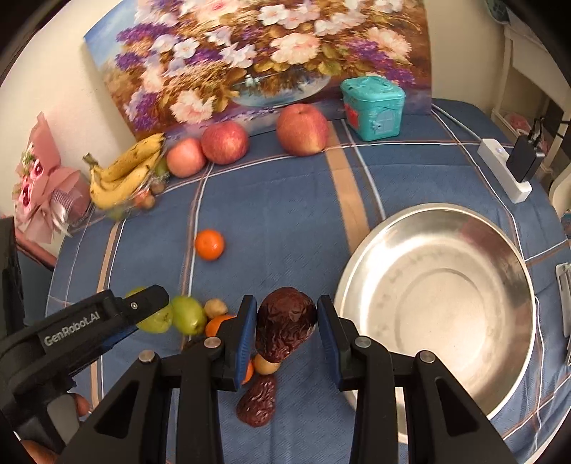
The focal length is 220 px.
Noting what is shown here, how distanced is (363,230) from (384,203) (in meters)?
0.043

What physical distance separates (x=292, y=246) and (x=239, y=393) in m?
0.162

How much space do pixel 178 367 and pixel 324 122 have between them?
0.304m

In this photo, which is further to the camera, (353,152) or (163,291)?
(353,152)

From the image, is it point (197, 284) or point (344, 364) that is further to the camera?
point (197, 284)

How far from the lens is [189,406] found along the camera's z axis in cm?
4.5

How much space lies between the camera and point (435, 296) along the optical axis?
0.566 feet

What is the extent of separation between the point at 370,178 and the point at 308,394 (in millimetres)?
243

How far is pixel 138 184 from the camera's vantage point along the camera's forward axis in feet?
0.977

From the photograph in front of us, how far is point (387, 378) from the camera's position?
54 mm

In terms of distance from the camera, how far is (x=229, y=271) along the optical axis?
239mm

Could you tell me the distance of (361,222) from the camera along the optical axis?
219mm

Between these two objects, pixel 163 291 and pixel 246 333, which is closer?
pixel 246 333

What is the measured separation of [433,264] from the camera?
0.607 feet

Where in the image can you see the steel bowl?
(511, 388)

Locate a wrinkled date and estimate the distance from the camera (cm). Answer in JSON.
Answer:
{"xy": [286, 327], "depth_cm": 10.6}

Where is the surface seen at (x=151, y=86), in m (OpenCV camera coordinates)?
(-0.231, -0.274, 0.251)

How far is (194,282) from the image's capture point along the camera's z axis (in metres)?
0.244

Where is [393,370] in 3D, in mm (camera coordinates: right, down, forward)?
(40, 46, 64)
